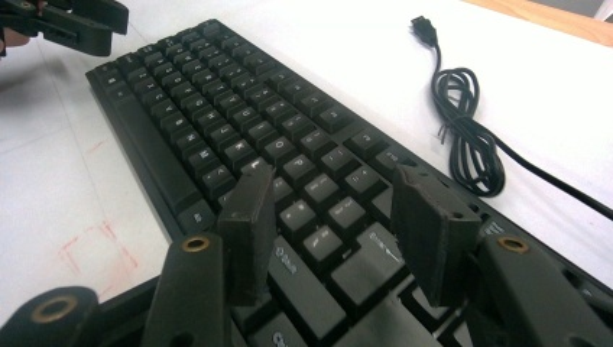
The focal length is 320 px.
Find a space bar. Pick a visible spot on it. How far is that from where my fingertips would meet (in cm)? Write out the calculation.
Where the fingertips would meet: pixel (330, 191), depth ≈ 11.2 cm
Space bar: pixel (175, 184), depth ≈ 17.2 cm
Forward = object depth − fingertip depth = 17.2 − 11.2 = 6.0 cm
Right of the fingertips ≈ -8.0 cm
Down from the fingertips ≈ 0.0 cm
Distance = √(forward² + right² + down²) = √(6.0² + (-8.0)² + 0.0²) = 10.0 cm
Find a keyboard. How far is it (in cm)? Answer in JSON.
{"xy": [213, 112], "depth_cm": 20.6}
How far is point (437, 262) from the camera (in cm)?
7.3
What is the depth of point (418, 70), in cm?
25.9
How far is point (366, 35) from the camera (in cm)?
30.1
